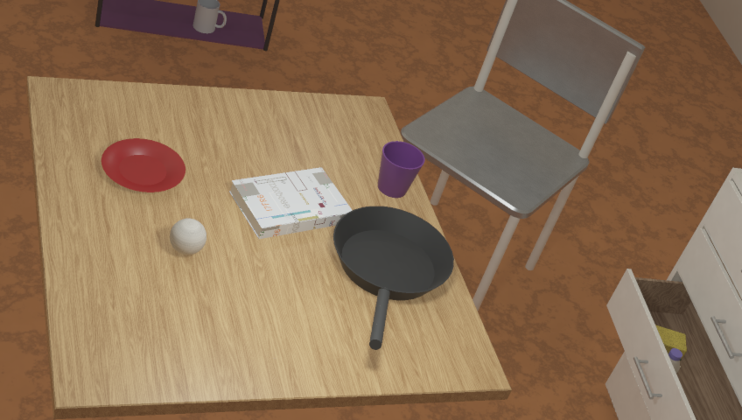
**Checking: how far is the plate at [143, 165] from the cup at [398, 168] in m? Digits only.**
0.51

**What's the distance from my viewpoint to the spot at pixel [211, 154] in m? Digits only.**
2.37

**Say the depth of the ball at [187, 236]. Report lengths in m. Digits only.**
2.09

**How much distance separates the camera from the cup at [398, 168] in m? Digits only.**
2.35

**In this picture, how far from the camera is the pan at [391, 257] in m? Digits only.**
2.27

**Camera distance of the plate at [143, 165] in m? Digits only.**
2.28

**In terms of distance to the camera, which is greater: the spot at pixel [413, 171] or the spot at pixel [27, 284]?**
spot at pixel [27, 284]

